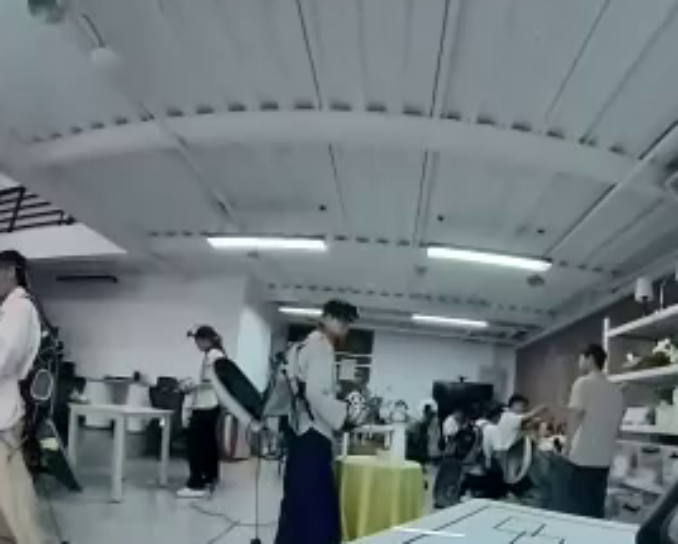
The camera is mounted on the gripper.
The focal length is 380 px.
How far does the camera sit from the spot at pixel (x=102, y=385)?
16.2 feet
Tell me how far into the scene the spot at pixel (x=170, y=514) sits, measured from the camera.
8.1 feet
Work out how far the spot at pixel (x=648, y=335) is from the camera's viewpoint.
9.0 feet
For this image, determine the depth of the spot at pixel (x=535, y=193).
10.3 feet
how far away is the spot at pixel (x=484, y=251) from the camera in this shot
11.9 feet
Camera-to-spot at pixel (x=292, y=137) range?
9.3 feet
